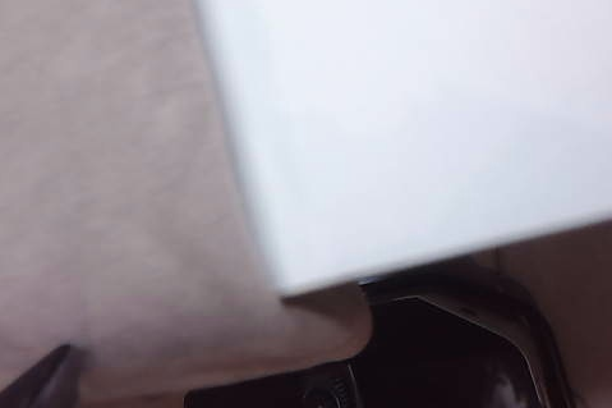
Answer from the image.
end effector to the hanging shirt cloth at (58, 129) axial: 0.026 meters
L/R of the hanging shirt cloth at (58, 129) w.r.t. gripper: Left
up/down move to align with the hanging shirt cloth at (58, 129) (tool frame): Up by 0.029 meters
